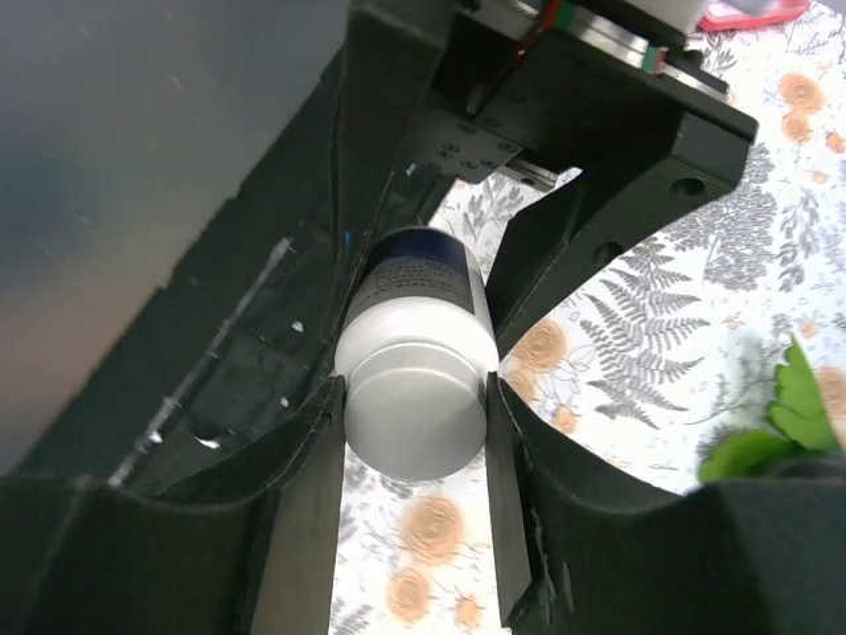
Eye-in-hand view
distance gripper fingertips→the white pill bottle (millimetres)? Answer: roughly 17 mm
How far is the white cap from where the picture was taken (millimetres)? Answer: roughly 139 mm
